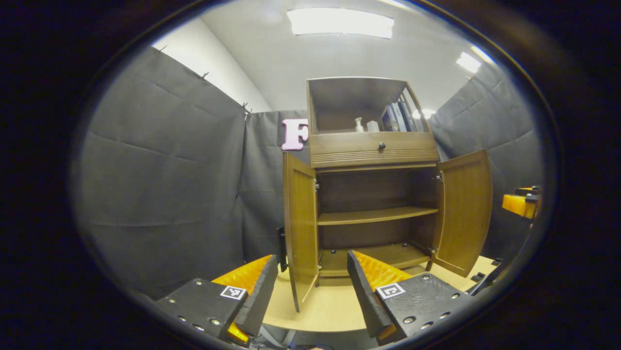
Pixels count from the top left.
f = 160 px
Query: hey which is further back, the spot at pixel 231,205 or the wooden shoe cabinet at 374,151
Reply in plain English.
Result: It's the spot at pixel 231,205.
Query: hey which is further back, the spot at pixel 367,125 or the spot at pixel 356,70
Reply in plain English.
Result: It's the spot at pixel 356,70.
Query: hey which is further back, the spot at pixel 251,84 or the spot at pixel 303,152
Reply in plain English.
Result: It's the spot at pixel 251,84.
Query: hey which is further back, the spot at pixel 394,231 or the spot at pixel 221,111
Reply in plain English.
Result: It's the spot at pixel 221,111.
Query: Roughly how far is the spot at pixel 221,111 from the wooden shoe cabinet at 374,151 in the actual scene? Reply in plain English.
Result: Just about 129.1 cm.
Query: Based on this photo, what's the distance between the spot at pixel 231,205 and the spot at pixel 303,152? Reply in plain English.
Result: About 78.7 cm, straight-line.
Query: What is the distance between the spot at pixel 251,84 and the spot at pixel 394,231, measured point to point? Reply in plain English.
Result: approx 330.4 cm
